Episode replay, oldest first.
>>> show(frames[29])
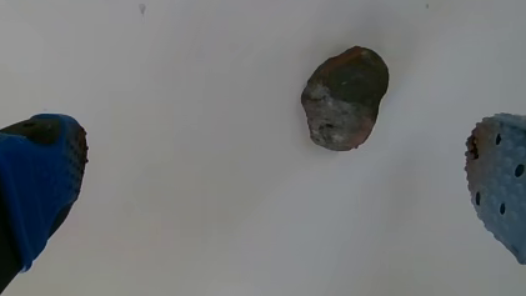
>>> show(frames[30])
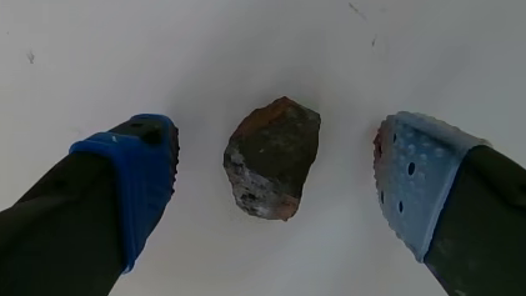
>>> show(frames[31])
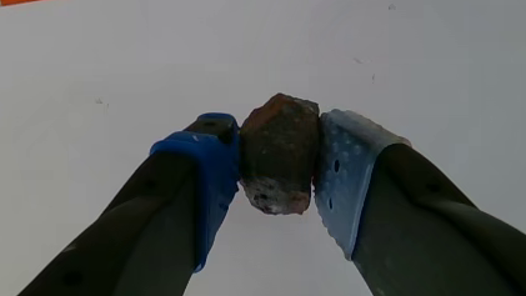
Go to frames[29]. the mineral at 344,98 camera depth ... 12.6 cm
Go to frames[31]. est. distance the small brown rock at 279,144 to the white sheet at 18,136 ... 7.6 cm
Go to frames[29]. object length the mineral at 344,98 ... 2.8 cm
